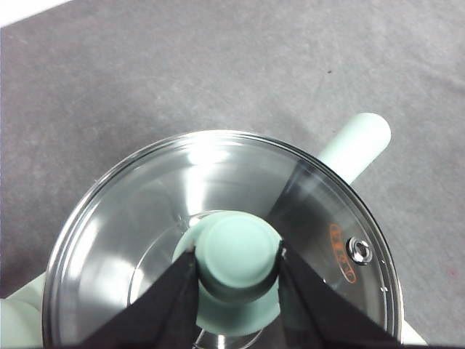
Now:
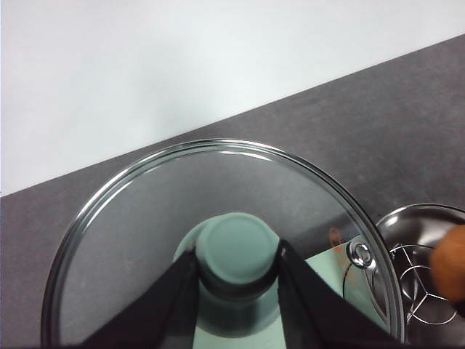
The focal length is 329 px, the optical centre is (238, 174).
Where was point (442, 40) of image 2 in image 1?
out of view
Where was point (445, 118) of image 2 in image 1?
[272, 21]
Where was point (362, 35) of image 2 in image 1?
out of view
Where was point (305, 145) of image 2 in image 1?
[75, 79]
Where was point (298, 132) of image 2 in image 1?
[64, 61]
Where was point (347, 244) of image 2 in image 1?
moved
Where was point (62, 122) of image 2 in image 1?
out of view
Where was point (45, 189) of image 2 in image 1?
out of view
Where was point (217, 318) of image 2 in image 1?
moved
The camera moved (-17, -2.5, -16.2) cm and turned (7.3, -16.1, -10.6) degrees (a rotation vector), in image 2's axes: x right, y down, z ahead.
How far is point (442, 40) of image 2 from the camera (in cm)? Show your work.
Same point in image 1: out of view, so can't triangulate
Depth by eye ≈ 71.3 cm
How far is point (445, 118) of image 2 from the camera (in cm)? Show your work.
Same point in image 1: (272, 21)
Lens distortion: small
Corrected for the turn = (272, 21) rotated by (-7.3, 16.1, 10.6) degrees = (392, 77)
Shift in x = 392 - 445 = -53 px
Pixels from centre = 392 - 238 = 154 px
Depth = (focal length × move right - pixels from centre × move ahead) / shift = (329 × (-17) - 154 × (-16.2)) / (-53) = (-5593 - (-2494.8)) / (-53) = -3098.2 / (-53) = 58.5 cm
